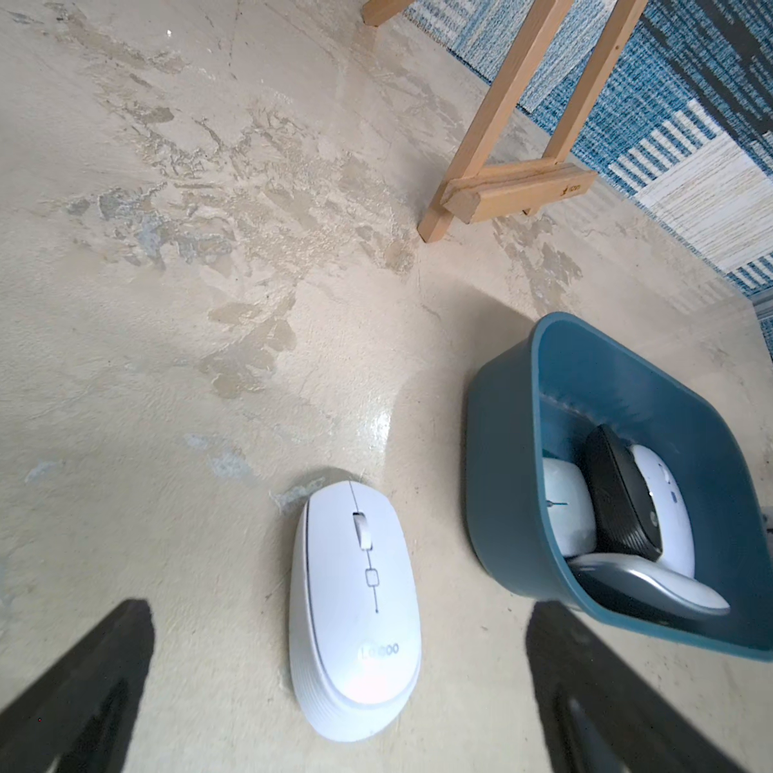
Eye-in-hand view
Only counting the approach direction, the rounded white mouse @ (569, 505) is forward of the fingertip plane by 5.9 in.
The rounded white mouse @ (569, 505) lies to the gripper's right.
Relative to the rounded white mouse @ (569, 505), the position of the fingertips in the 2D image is lower.
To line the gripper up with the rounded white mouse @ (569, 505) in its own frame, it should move 5.7 in to the right and 4.2 in down.
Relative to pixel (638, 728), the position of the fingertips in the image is higher.
